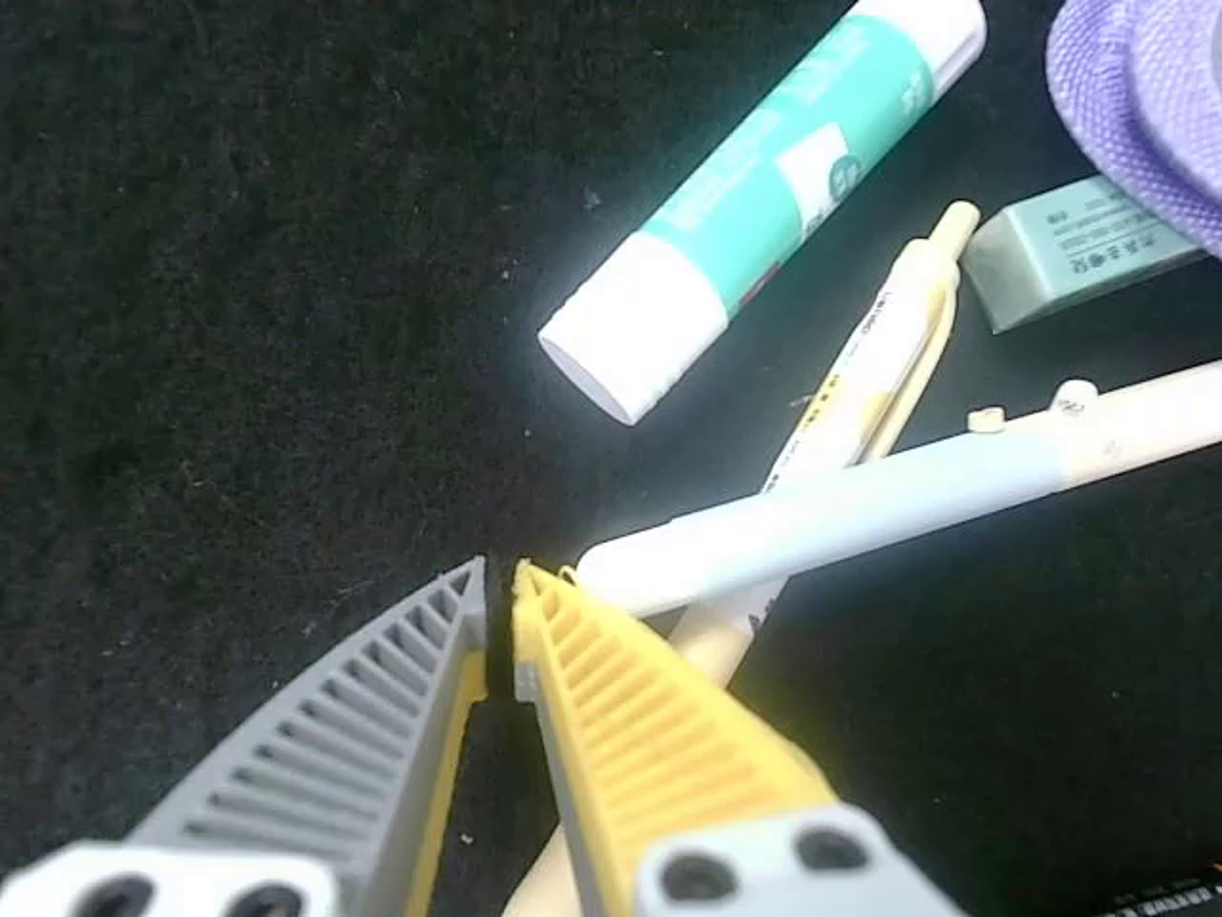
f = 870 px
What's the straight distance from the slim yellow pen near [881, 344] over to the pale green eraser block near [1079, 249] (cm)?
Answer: roughly 3.2 cm
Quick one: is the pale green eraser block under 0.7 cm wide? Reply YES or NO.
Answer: NO.
